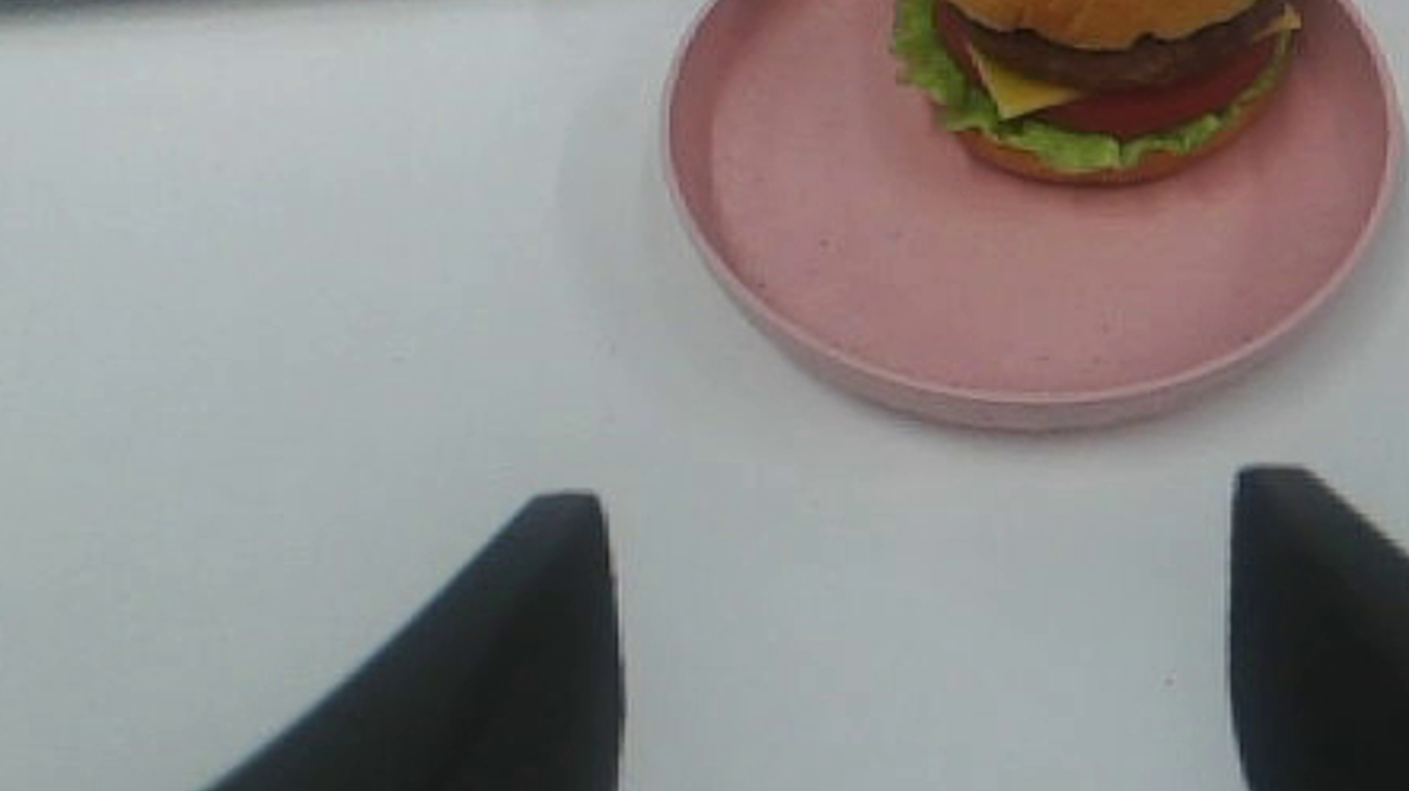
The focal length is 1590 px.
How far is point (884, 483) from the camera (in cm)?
40.9
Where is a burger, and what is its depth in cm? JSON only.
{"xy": [1098, 23], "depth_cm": 41.7}
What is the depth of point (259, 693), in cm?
38.2
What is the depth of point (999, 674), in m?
0.37
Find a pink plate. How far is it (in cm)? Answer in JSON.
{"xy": [948, 288], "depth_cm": 44.1}
